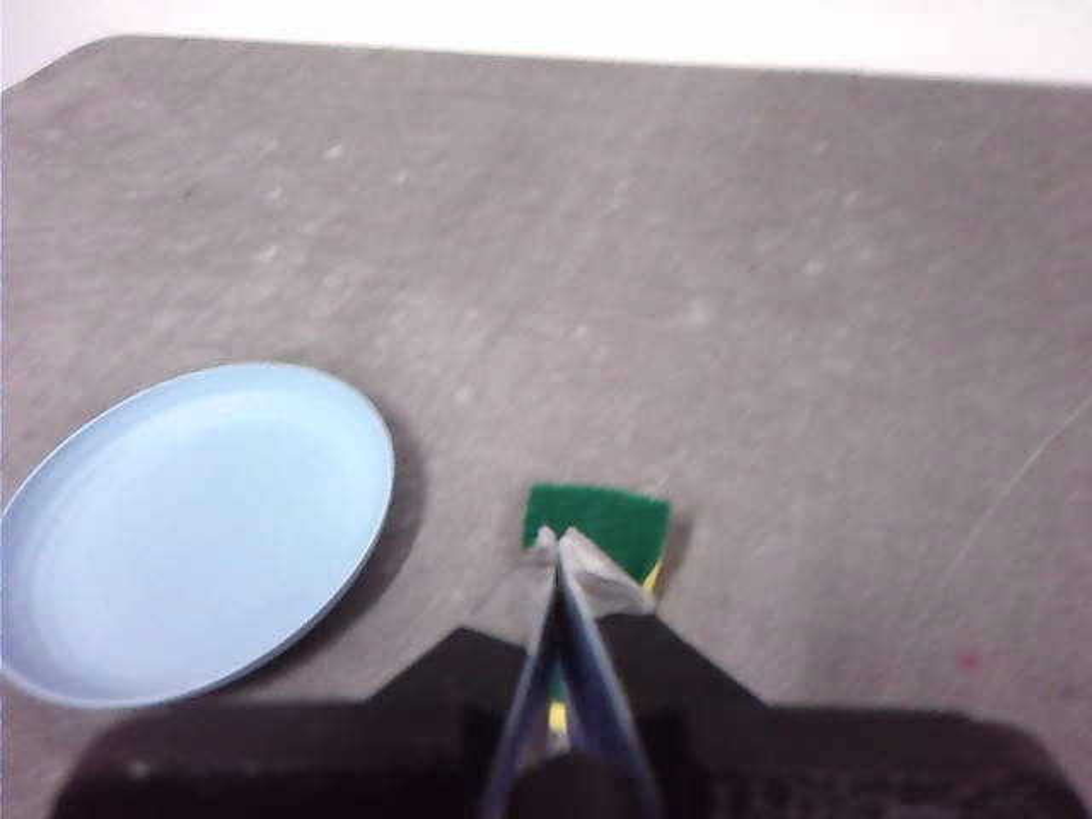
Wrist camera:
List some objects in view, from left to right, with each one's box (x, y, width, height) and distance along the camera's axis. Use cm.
light blue plate: [2, 363, 392, 343], 40.2 cm
green sponge: [522, 485, 149, 104], 34.9 cm

